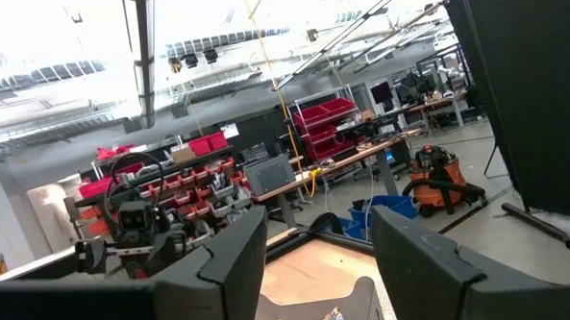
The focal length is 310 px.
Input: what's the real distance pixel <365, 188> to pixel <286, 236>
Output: 356 centimetres
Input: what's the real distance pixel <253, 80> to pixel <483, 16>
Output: 403 centimetres
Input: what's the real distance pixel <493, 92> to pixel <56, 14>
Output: 414 centimetres
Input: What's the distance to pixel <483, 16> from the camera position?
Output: 191 centimetres
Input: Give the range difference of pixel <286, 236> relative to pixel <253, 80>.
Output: -460 centimetres
